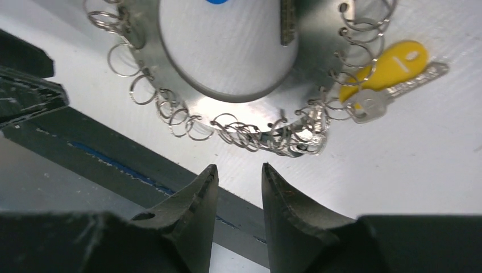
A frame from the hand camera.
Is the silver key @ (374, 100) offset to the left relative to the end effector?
No.
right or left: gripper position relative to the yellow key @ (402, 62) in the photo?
left
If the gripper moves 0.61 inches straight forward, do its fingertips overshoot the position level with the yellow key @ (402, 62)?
No.
